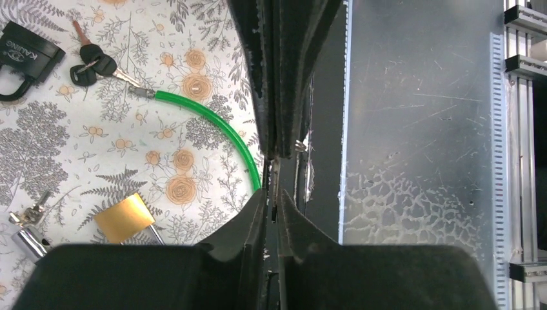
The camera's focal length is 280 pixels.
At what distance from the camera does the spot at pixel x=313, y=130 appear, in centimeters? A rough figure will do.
It's 44 cm away.

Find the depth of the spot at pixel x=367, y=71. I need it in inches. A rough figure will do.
19 in.

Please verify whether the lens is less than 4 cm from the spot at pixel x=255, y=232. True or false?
false

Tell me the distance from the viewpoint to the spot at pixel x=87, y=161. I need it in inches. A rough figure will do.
About 14 in from the camera.

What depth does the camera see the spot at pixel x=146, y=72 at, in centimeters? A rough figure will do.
The camera is 38 cm from the spot at pixel x=146, y=72.

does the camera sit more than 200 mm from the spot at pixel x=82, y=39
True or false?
true

